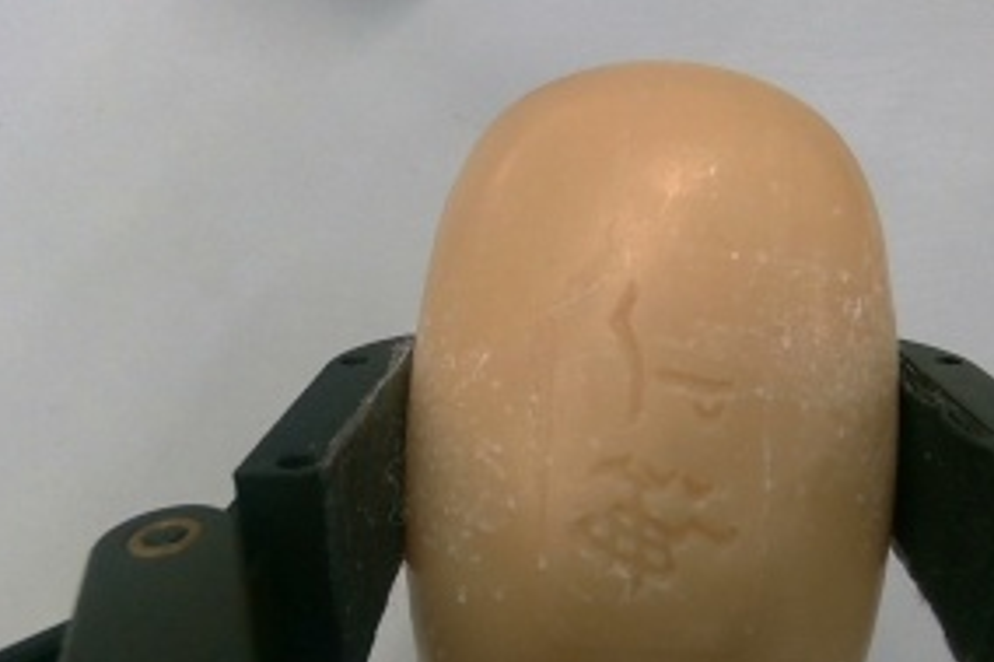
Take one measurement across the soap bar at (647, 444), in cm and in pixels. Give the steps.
True span ~ 5.8 cm
Opposite edges: (407, 444), (894, 444)
Apparent span = 894 - 407 = 487 px
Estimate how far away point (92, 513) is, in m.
0.165
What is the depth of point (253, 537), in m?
0.073
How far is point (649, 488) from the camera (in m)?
0.079
